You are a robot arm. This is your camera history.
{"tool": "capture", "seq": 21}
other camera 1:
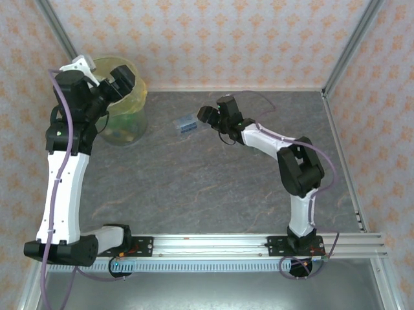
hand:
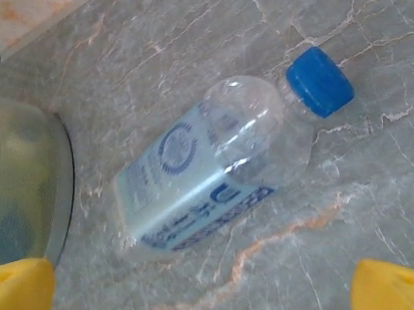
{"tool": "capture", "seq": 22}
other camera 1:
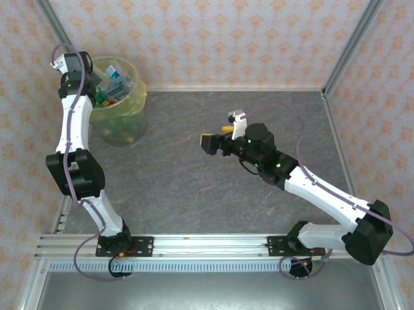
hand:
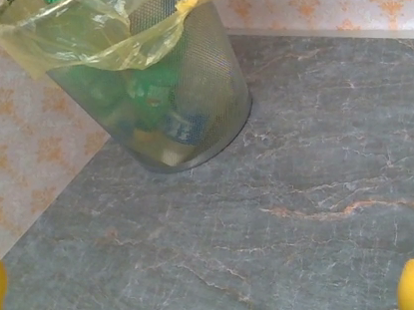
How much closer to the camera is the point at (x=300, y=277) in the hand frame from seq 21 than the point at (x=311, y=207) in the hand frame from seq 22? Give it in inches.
8 in
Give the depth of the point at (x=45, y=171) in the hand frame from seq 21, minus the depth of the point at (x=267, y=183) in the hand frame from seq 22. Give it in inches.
-5 in
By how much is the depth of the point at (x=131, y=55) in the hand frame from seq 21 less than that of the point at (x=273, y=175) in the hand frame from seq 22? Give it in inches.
5 in
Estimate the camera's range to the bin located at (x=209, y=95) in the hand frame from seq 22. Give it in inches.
20 in
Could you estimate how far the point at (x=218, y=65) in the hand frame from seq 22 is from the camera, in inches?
20 in
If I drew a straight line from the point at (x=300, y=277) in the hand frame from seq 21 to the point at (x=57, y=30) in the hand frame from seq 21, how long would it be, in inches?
16 in
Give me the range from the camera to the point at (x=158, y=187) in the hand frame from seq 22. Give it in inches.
22 in
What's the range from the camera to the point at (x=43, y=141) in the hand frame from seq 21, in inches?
15 in
